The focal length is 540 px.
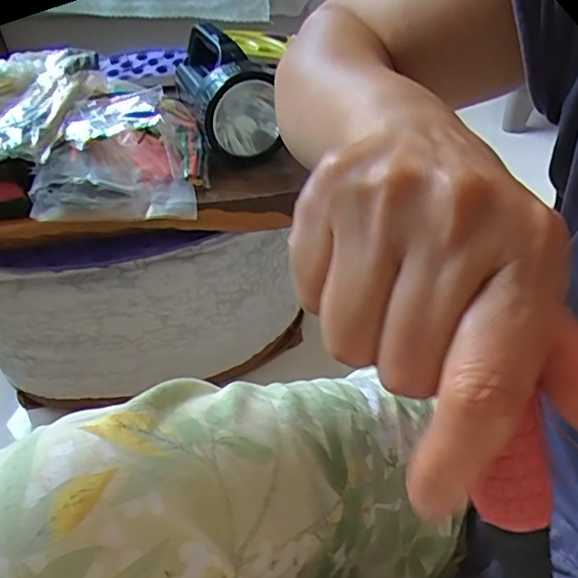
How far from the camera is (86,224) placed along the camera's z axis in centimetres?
55.5

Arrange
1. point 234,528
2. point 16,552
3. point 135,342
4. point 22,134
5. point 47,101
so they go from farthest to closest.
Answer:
point 135,342 → point 47,101 → point 22,134 → point 234,528 → point 16,552

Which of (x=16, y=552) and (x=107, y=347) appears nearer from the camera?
(x=16, y=552)

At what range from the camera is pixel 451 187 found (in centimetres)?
13.0

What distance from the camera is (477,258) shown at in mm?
127

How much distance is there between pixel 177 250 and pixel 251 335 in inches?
7.42

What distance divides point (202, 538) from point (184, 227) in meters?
0.42

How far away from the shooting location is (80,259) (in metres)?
0.57

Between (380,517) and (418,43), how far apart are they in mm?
255

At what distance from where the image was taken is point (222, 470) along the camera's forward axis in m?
0.23

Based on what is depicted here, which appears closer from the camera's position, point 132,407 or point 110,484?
point 110,484

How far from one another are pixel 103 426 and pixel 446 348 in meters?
0.14

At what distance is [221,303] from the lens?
0.69 metres

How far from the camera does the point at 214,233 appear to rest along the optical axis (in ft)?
2.05

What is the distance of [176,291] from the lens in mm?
651

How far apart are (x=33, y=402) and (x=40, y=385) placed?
0.06m

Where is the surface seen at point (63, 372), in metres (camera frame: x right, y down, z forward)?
(-0.290, 0.108, 0.698)

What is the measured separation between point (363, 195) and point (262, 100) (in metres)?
0.53

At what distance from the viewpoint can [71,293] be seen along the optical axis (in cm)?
62.0

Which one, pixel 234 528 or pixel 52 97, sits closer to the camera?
pixel 234 528

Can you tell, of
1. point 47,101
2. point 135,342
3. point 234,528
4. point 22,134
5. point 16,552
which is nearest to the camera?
point 16,552

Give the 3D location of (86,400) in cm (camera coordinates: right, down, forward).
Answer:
(-27.5, 15.2, 73.6)

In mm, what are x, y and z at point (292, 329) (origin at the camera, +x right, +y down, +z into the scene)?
(5, 62, 832)
